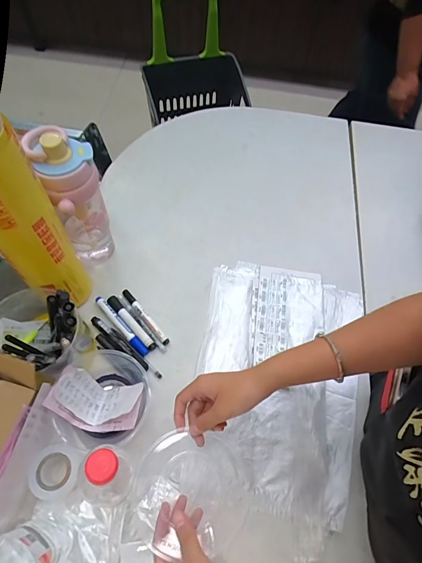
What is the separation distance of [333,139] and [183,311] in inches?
24.75

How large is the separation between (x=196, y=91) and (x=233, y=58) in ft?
0.633

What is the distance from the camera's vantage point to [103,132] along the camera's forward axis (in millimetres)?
2275

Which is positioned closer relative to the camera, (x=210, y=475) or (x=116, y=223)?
(x=210, y=475)

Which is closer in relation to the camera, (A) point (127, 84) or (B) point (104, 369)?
(B) point (104, 369)

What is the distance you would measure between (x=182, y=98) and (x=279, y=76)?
1.041m

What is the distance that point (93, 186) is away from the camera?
559 millimetres

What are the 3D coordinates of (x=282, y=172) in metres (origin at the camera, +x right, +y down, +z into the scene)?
(0.183, -0.279, 0.895)

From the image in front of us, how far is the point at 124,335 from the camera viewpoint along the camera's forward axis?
2.073 ft

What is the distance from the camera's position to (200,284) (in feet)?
2.317

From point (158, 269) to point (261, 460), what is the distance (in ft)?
1.303

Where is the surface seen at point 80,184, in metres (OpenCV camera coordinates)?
(-0.197, -0.146, 0.530)

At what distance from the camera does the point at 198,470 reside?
54.2 cm

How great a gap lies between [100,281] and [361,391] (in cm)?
51.8

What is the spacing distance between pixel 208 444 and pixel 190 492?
7.1cm

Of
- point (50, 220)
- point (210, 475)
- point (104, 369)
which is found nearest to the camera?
point (50, 220)

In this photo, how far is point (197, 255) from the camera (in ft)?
2.430

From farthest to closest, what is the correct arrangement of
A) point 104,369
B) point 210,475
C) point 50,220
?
point 104,369 > point 210,475 > point 50,220

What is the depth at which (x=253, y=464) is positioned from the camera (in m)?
0.544

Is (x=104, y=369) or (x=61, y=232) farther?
(x=104, y=369)

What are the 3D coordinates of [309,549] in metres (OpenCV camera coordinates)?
(0.140, 0.384, 0.501)

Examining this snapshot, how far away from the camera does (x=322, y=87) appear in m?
2.170

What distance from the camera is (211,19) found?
1.348 metres
